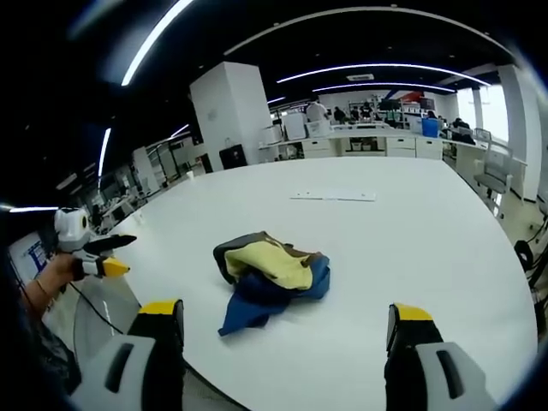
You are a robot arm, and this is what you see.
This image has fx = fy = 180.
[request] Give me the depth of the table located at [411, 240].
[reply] 12.4 in
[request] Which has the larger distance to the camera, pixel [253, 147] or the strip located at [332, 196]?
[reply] pixel [253, 147]
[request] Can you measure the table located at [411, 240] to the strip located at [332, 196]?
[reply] 12.3 in
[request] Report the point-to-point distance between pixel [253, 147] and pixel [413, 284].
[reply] 116.1 in
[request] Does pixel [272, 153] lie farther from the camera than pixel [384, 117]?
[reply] no
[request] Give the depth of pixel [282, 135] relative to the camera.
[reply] 102.0 in
